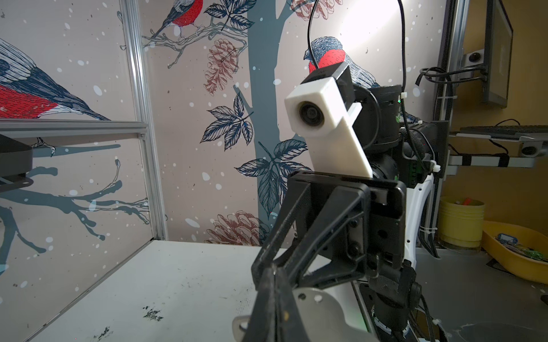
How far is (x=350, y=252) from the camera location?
14.3 cm

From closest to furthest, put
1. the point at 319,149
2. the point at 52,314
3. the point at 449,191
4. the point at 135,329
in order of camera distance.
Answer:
the point at 319,149 → the point at 135,329 → the point at 52,314 → the point at 449,191

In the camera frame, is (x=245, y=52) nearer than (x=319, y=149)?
No

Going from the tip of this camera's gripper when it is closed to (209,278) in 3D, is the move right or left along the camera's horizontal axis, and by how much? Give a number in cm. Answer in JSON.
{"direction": "left", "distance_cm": 18.4}

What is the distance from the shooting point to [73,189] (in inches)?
20.49

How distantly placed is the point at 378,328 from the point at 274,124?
56.3 centimetres

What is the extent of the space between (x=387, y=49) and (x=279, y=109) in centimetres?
36.5

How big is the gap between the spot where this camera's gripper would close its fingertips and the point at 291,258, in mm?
23

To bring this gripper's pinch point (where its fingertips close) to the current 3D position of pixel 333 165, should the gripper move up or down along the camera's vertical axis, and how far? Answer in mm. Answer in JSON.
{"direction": "up", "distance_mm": 52}

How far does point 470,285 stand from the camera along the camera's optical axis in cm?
51.4

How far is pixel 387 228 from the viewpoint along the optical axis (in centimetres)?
13.8

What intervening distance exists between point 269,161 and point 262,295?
62.2cm

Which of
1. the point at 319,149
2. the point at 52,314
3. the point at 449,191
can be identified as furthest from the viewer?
the point at 449,191

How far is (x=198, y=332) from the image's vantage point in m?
0.414

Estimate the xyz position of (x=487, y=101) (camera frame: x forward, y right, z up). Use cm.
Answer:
(43.8, 48.9, 14.0)

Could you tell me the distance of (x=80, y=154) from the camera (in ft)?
1.758

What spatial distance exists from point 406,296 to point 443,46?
0.652 metres

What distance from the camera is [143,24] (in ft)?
2.164

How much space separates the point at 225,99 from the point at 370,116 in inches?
22.28

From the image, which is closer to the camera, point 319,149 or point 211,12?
point 319,149

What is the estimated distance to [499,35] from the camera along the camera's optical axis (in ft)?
1.502

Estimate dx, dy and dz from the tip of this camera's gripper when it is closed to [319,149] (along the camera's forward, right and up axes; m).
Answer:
(0.069, 0.040, 0.065)

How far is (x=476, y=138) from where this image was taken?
1.992 ft

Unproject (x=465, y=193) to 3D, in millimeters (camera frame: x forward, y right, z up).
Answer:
(673, 676, -88)

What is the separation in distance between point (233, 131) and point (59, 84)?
45.2 centimetres

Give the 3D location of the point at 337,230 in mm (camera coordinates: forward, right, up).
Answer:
(125, 42, -39)

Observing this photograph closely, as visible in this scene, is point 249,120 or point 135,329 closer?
point 135,329
